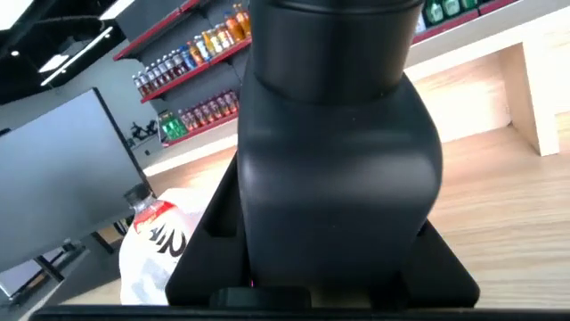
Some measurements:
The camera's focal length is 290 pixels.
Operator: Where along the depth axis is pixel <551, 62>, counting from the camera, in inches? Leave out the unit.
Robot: 15.2
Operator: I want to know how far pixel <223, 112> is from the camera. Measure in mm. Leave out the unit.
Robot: 2033
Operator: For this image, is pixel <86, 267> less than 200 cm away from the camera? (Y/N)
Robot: Y
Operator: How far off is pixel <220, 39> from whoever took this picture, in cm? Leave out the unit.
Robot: 188.1
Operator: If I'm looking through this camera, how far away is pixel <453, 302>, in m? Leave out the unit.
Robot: 0.067
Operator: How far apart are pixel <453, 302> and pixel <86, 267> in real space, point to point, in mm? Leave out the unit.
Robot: 953
